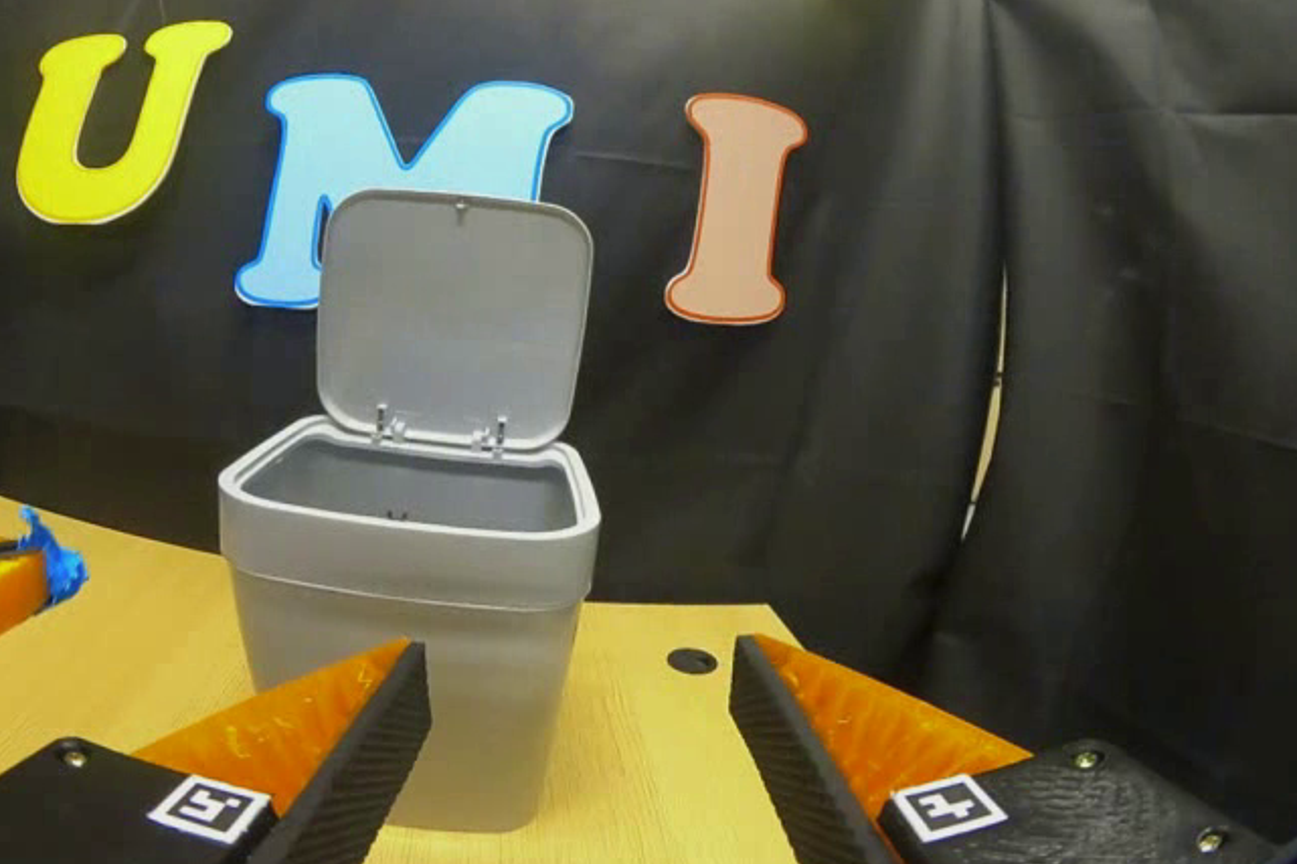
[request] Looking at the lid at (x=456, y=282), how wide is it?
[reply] 19.5cm or so.
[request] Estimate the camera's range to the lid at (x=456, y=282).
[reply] Its depth is about 44.5cm.
